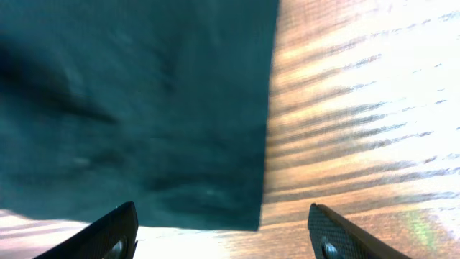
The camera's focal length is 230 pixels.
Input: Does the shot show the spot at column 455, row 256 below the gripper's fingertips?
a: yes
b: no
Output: a
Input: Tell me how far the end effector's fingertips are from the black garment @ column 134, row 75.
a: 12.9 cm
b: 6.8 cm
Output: b
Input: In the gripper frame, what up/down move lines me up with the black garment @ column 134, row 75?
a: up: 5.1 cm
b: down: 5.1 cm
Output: a
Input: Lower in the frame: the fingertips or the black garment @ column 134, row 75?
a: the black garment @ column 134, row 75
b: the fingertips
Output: b
